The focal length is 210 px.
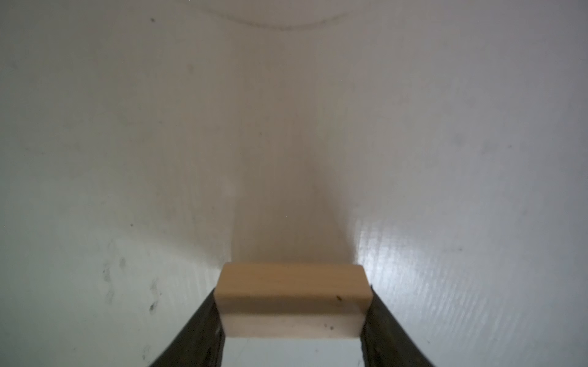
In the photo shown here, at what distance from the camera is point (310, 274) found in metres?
0.081

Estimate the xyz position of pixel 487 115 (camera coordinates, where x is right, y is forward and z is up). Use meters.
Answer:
(0.071, 0.075, 0.023)

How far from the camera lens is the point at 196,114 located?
8.0 cm

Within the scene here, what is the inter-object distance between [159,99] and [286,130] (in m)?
0.050

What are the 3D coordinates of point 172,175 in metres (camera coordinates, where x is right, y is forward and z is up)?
(-0.052, 0.089, 0.003)

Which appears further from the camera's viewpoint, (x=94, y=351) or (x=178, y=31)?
(x=94, y=351)

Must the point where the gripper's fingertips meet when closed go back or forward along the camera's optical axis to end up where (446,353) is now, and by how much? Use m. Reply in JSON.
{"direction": "forward", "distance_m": 0.022}

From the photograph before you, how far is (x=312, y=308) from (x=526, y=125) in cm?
10.2

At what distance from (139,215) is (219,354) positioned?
6.7 centimetres

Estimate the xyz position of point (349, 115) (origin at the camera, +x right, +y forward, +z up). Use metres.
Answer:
(0.022, 0.078, 0.024)

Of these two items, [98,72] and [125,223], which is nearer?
[98,72]

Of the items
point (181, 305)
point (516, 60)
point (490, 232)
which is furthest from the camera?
point (181, 305)

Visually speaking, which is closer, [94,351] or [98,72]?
[98,72]

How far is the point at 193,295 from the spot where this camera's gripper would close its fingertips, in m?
0.057

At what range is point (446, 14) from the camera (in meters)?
0.066

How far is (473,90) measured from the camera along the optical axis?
2.85 inches

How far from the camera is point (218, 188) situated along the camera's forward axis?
0.295 ft

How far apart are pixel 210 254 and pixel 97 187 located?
5.7cm

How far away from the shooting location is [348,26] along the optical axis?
69 mm

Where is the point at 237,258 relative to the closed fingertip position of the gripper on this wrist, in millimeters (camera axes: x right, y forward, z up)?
(-27, 7, 15)

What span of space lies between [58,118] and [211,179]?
0.063m

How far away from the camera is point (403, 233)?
0.093m

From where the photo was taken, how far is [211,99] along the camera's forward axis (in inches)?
3.08

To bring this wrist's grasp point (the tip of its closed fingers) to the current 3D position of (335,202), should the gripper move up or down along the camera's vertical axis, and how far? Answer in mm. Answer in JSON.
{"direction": "up", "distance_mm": 42}

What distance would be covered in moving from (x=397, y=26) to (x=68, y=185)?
0.146 m

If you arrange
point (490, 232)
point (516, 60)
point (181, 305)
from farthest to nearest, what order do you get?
point (181, 305), point (490, 232), point (516, 60)

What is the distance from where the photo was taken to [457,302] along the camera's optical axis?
0.105 m
